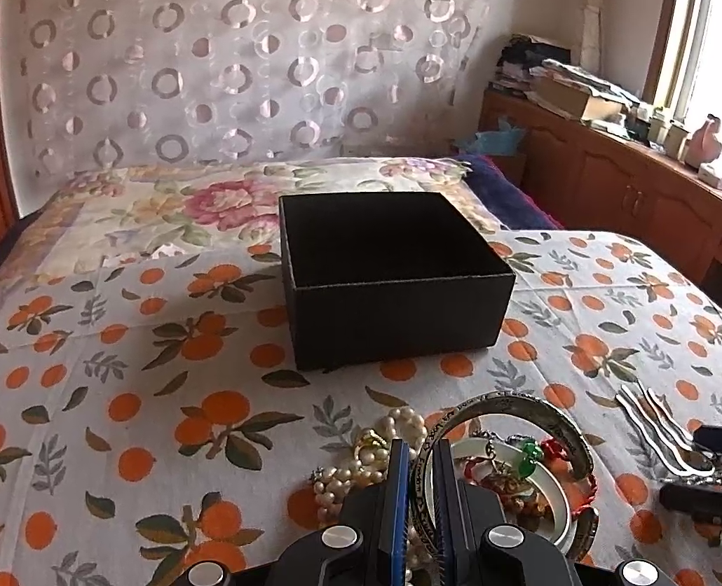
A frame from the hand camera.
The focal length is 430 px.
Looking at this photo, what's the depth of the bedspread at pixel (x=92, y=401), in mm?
Roughly 215 millimetres.
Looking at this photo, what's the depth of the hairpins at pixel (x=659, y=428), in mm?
Roughly 213 millimetres.
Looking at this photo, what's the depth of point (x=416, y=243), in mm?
Roughly 336 millimetres.
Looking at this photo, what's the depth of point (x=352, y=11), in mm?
Roughly 1726 millimetres.
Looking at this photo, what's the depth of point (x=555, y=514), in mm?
Roughly 161 millimetres.
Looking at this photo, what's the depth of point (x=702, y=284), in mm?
Roughly 1078 millimetres.
